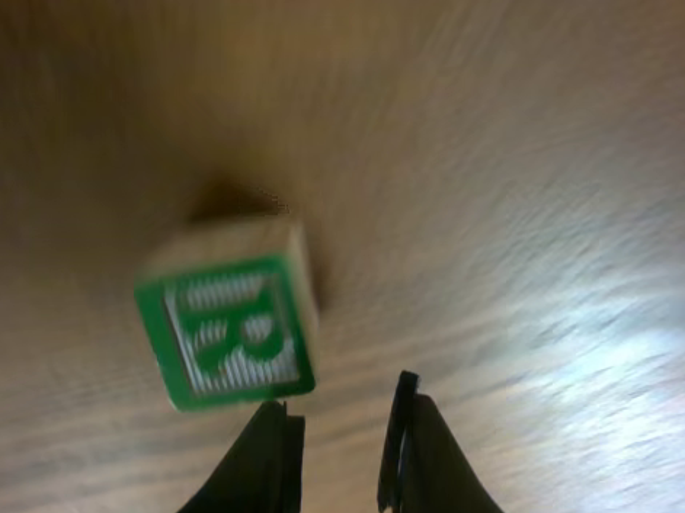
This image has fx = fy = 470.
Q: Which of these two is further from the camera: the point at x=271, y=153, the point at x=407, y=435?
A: Ranking the point at x=271, y=153 and the point at x=407, y=435 by depth, the farther comes out as the point at x=271, y=153.
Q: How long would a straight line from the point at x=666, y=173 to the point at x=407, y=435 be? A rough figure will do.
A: The distance of the point at x=666, y=173 from the point at x=407, y=435 is about 3 inches.
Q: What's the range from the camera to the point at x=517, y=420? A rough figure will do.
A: The distance between the lens and the point at x=517, y=420 is 5 inches.
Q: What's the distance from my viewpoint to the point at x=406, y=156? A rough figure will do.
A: Relative to the camera, the point at x=406, y=156 sits at a depth of 4 inches.
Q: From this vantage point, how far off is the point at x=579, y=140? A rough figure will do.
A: The point at x=579, y=140 is at a depth of 4 inches.
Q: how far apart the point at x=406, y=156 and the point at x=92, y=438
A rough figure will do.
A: The direct distance between the point at x=406, y=156 and the point at x=92, y=438 works out to 4 inches.
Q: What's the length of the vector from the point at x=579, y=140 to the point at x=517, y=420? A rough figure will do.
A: The estimated distance from the point at x=517, y=420 to the point at x=579, y=140 is 3 inches.
